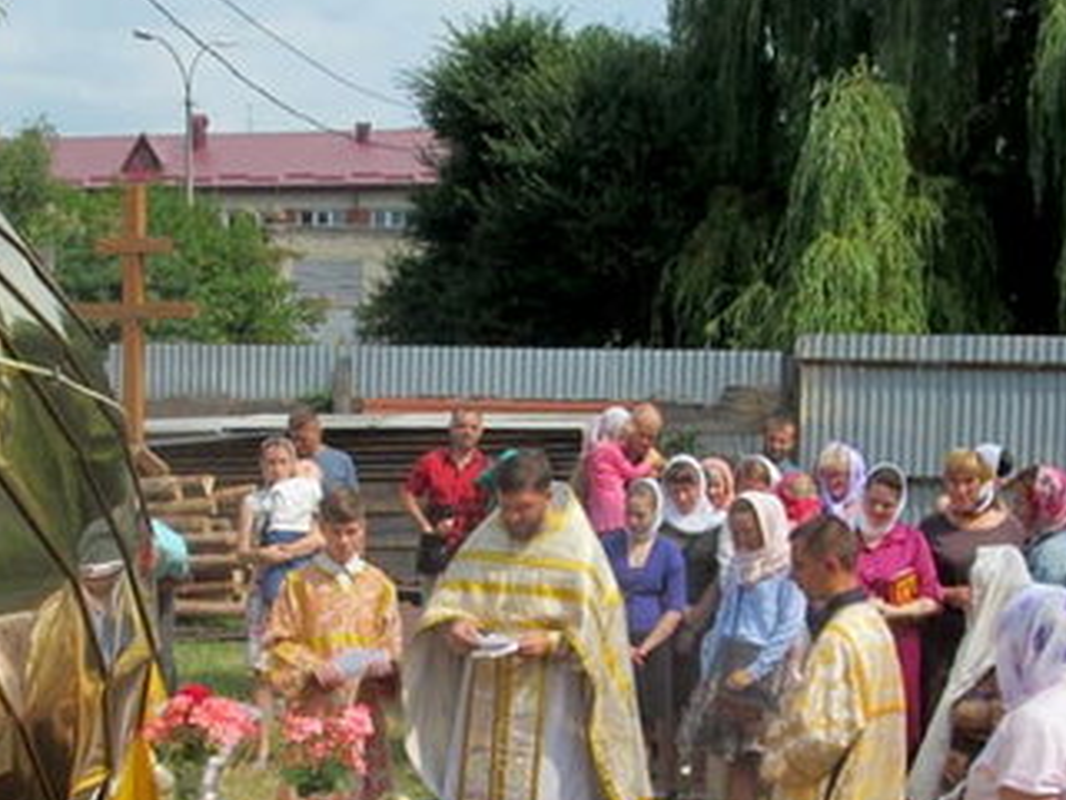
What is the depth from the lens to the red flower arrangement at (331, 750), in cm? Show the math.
Edges: (276, 750), (369, 750)
True size parallel to the image plane ≈ 28.8 cm
Apparent size = 369 − 276 = 93 px
Focal length ≈ 1860 px
Depth = focal length × true size ÷ apparent size = 1860 × 28.8 ÷ 93 = 576.0 cm
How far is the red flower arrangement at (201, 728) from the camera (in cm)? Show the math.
Edges: (144, 727), (259, 727)
True size parallel to the image plane ≈ 35.3 cm
Apparent size = 259 − 144 = 115 px
Depth = focal length × true size ÷ apparent size = 1860 × 35.3 ÷ 115 = 570.9 cm
